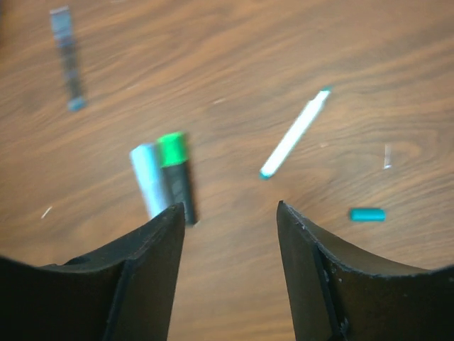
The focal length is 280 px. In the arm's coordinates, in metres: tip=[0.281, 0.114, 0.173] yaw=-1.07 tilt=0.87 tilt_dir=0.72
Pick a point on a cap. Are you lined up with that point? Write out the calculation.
Cap: pixel (172, 143)
Spot straight below the gripper: (267, 186)
Error right in the picture ≈ -0.099 m
Error up in the picture ≈ 0.045 m
Picture right, in the arm's axes = (cos(yaw), sin(yaw)) = (cos(-1.07), sin(-1.07)) = (0.480, -0.877)
Picture up, in the arm's axes = (-sin(yaw), cos(yaw)) = (0.877, 0.480)
Move = error right * picture right + error up * picture up = -0.099 * (0.480, -0.877) + 0.045 * (0.877, 0.480) = (-0.008, 0.108) m
Goal = tip + move = (0.281, 0.114) + (-0.008, 0.108) = (0.273, 0.222) m
Distance to move = sqrt((-0.008)^2 + 0.108^2) = 0.108 m
Lined up (within 0.02 m)? 0.108 >= 0.02, so no
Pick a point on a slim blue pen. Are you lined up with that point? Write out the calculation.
Slim blue pen: pixel (145, 163)
Spot straight below the gripper: (267, 186)
Error right in the picture ≈ -0.132 m
Error up in the picture ≈ 0.024 m
Picture right, in the arm's axes = (cos(yaw), sin(yaw)) = (cos(-1.07), sin(-1.07)) = (0.480, -0.877)
Picture up, in the arm's axes = (-sin(yaw), cos(yaw)) = (0.877, 0.480)
Move = error right * picture right + error up * picture up = -0.132 * (0.480, -0.877) + 0.024 * (0.877, 0.480) = (-0.042, 0.127) m
Goal = tip + move = (0.281, 0.114) + (-0.042, 0.127) = (0.239, 0.241) m
Distance to move = sqrt((-0.042)^2 + 0.127^2) = 0.134 m
Lined up (within 0.02 m)? 0.134 >= 0.02, so no
